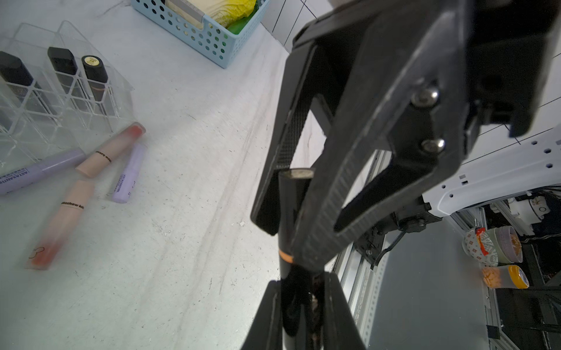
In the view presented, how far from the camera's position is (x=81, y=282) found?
0.691 ft

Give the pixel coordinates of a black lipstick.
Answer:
(288, 218)

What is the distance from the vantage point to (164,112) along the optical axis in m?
0.324

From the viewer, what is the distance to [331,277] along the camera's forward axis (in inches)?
3.48

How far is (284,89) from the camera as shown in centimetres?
9.2

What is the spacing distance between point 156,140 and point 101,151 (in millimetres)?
65

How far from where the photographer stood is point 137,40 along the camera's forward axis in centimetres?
34.6

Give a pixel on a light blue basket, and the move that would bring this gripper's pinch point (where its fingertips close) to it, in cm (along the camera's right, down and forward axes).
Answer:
(197, 33), offset (-17.7, -30.6, 28.0)

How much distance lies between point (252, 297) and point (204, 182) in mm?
180

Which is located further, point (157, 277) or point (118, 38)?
point (118, 38)

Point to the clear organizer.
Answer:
(121, 88)

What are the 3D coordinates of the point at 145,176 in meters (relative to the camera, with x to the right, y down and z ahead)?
(-0.205, 0.001, 0.277)

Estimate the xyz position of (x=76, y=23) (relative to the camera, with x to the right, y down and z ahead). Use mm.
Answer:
(-329, -219, 303)

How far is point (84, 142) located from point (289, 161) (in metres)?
0.314

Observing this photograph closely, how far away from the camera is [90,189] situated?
238mm

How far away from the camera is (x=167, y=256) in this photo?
0.845ft

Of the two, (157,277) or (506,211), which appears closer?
(157,277)

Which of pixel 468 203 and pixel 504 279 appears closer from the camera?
pixel 468 203

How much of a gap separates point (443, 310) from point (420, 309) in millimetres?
102

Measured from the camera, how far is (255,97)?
1.452 ft
